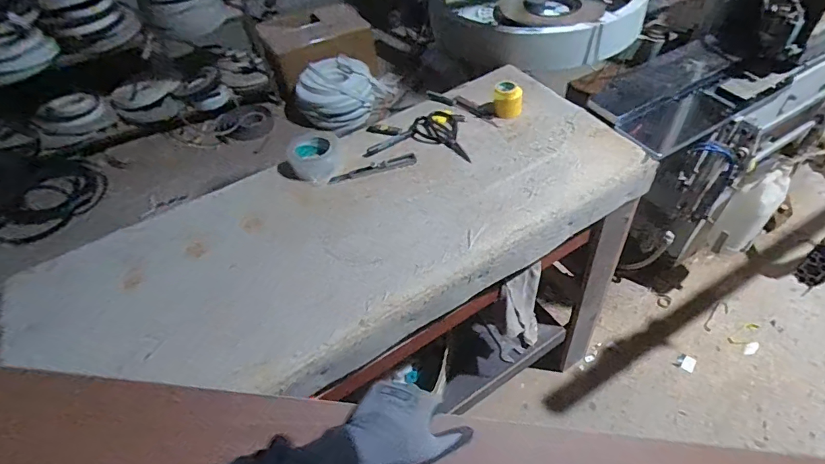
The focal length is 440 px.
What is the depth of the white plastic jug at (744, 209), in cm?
148.2
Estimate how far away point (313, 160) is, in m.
0.96
